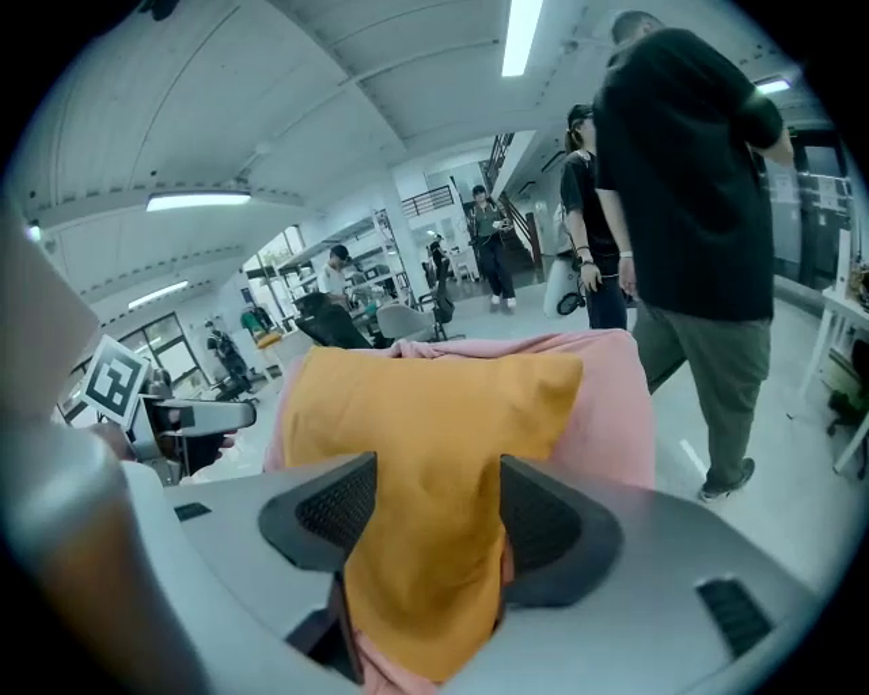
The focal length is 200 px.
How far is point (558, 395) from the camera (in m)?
0.125
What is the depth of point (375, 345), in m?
1.837
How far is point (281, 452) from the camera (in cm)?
35.0
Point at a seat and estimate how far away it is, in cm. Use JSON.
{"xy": [397, 319], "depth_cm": 152.8}
